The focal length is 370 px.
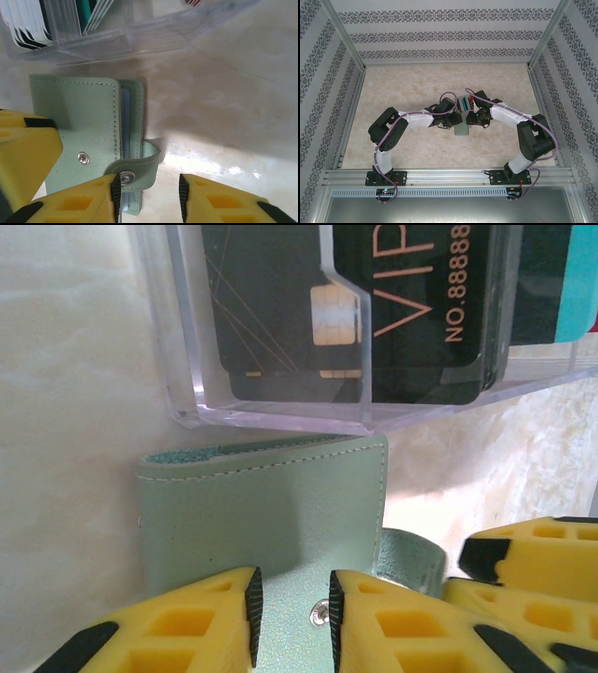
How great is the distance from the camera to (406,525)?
0.171 m

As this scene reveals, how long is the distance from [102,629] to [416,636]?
5.7 centimetres

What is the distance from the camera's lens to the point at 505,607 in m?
0.096

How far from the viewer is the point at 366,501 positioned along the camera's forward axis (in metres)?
0.109

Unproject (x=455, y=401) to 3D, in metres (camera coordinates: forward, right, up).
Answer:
(0.069, 0.031, 0.009)

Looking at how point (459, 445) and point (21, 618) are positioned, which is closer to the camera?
point (21, 618)

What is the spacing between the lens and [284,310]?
0.074 meters

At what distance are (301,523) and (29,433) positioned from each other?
64 millimetres

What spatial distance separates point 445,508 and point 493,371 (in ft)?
0.454

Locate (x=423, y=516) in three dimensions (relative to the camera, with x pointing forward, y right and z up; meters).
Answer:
(0.180, 0.064, -0.032)

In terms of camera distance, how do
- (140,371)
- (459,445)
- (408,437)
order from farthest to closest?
(459,445), (408,437), (140,371)

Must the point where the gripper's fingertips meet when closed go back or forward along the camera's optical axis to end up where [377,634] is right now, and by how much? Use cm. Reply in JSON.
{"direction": "back", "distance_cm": 3.3}

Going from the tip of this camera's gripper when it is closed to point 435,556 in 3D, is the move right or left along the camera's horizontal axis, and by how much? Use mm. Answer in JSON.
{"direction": "right", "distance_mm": 46}

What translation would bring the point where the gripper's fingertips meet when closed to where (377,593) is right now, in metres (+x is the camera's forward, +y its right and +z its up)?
(-0.019, 0.017, 0.005)

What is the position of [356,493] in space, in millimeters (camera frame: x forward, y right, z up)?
(105, 18, -12)

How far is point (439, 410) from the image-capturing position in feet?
0.234

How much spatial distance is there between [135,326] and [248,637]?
73mm

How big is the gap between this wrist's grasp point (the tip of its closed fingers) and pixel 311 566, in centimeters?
1.0

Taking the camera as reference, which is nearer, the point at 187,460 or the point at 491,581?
the point at 187,460

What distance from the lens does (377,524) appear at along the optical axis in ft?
0.371

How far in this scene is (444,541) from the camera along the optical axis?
20.1 cm

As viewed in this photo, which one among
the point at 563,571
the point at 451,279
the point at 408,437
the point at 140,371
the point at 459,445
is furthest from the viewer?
the point at 459,445

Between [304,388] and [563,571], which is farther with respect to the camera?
[563,571]

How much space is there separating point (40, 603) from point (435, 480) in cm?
16.1

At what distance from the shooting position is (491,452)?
0.216m

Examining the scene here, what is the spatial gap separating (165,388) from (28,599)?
0.055 m

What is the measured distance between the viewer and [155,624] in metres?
0.067
